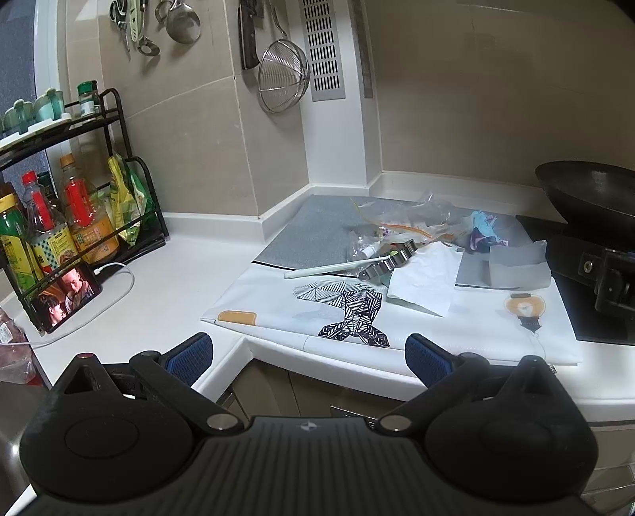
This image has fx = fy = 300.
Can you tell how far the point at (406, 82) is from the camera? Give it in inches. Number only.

24.5

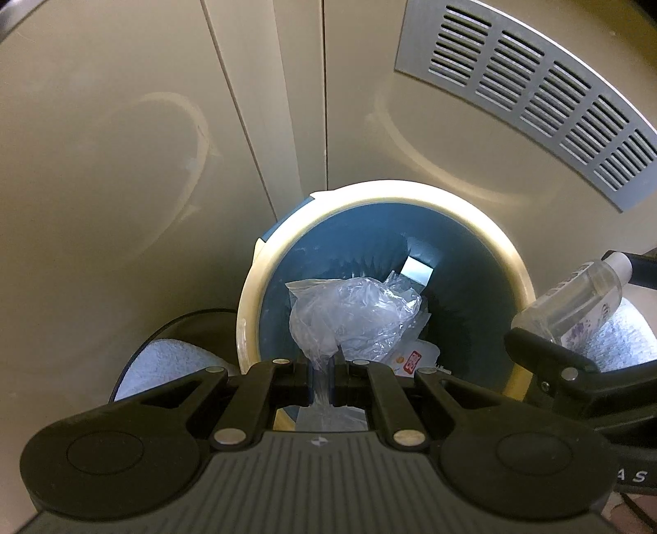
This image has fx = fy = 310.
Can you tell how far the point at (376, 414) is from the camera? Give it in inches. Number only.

2.8

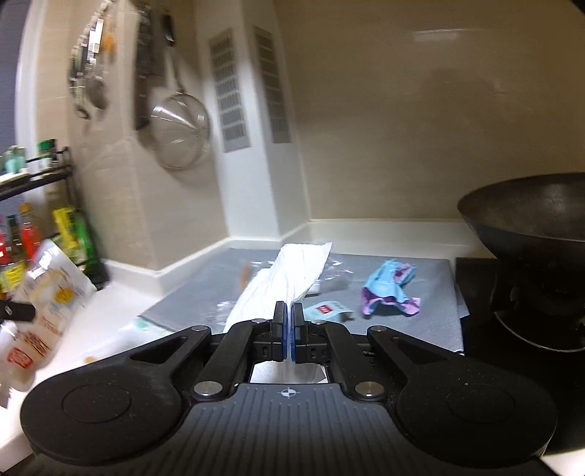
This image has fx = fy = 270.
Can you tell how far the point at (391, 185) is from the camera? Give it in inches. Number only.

23.1

